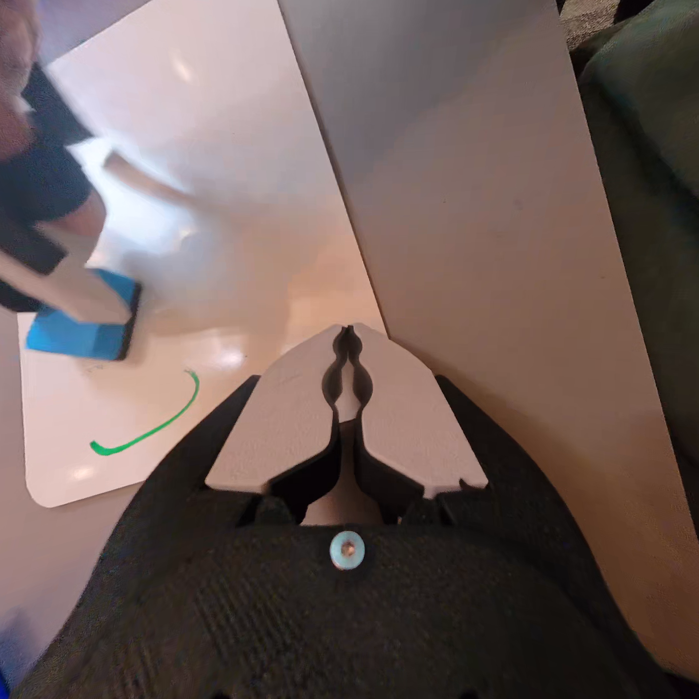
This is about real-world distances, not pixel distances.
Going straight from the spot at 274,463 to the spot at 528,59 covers 9 in.
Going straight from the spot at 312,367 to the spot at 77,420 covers 7 in.
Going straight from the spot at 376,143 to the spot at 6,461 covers 12 in.
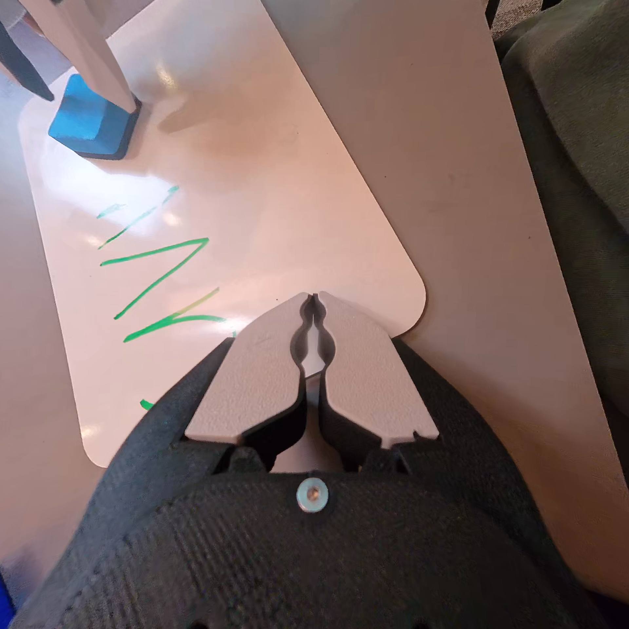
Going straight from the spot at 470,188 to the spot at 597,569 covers 7 in.
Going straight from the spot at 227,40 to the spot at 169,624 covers 11 in.
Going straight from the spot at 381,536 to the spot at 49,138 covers 14 in.
